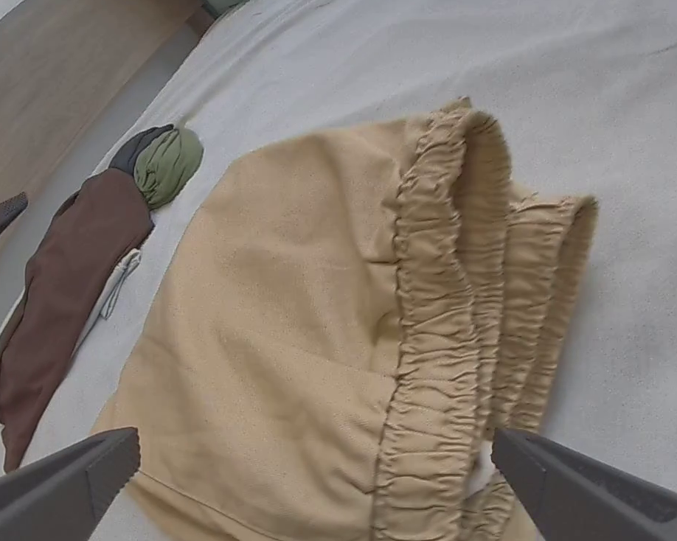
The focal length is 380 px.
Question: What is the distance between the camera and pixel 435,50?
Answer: about 27.8 centimeters

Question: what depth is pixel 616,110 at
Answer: about 15.9 centimeters

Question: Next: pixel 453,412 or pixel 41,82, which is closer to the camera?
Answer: pixel 453,412

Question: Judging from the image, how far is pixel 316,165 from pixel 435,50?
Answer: about 15.7 centimeters

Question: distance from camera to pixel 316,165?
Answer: about 22.4 centimeters

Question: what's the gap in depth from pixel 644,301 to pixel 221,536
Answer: about 2.1 centimeters

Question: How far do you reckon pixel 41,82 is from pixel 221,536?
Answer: about 112.5 centimeters

